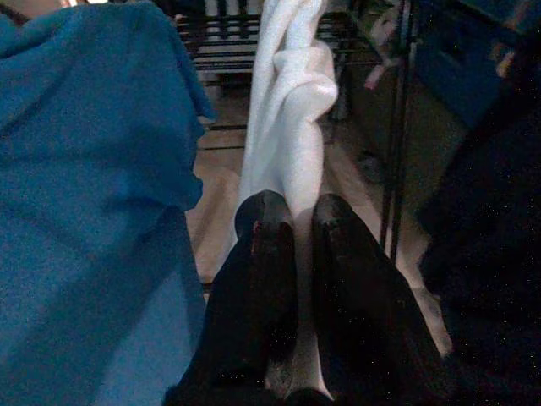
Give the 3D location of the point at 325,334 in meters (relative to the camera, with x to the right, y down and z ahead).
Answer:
(0.011, 0.028, 0.070)

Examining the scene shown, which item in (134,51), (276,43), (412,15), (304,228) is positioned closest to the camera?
(304,228)

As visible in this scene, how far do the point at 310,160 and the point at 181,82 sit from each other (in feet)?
0.953

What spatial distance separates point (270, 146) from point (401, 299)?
0.067 metres

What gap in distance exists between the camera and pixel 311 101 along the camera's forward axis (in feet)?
0.332

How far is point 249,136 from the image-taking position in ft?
0.446

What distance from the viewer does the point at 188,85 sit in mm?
362

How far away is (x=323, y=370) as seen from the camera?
7.2cm

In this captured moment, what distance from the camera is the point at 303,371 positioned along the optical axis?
0.075 m

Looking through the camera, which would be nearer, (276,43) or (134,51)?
(276,43)

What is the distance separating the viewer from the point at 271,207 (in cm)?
8.1

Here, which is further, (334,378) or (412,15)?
(412,15)

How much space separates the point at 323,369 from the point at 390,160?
0.734m

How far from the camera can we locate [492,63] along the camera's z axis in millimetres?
577

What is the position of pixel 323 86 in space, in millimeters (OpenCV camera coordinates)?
(16, -34, 104)

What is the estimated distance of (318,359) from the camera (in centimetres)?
7.6

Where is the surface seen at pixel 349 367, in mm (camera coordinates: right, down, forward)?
(14, 30, 62)

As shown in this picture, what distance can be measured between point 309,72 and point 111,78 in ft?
0.691

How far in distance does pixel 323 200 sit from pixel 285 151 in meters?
0.022

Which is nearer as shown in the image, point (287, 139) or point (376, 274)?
point (376, 274)

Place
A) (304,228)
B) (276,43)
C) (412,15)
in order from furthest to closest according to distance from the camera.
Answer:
(412,15), (276,43), (304,228)

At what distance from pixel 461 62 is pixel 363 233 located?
70.5cm

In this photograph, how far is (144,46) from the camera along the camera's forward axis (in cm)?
29.2
